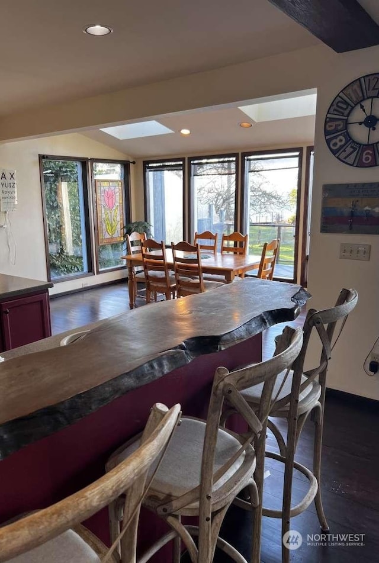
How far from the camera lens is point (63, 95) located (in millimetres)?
4035

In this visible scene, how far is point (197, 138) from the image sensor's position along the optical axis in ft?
19.5

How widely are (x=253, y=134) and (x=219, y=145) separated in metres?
0.77

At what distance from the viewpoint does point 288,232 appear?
6.12m

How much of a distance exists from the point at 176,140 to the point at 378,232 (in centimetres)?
419

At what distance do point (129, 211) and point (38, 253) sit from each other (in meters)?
1.98

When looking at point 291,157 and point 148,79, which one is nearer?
point 148,79

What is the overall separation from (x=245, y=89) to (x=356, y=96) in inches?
33.8

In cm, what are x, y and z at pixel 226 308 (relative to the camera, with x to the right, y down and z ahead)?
(15, 11, 159)

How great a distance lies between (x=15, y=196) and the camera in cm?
542

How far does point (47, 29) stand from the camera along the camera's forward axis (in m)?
2.47

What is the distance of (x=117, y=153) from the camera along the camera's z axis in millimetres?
6902

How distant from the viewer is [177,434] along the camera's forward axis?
1.27 m

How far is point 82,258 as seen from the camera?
6.62m

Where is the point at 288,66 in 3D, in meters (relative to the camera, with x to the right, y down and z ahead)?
(0.70, -1.53, 2.87)

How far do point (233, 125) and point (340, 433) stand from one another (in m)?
4.11

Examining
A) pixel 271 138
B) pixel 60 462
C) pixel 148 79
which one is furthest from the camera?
pixel 271 138

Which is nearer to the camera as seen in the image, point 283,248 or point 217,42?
point 217,42

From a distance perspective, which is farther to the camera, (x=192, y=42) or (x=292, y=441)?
(x=192, y=42)

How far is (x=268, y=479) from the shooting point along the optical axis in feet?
6.84

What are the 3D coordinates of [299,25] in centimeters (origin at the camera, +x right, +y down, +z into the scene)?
(66, -154, 243)

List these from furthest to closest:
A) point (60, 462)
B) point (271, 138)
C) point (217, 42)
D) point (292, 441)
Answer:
point (271, 138) → point (217, 42) → point (292, 441) → point (60, 462)

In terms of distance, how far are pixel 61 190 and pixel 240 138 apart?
2790 mm
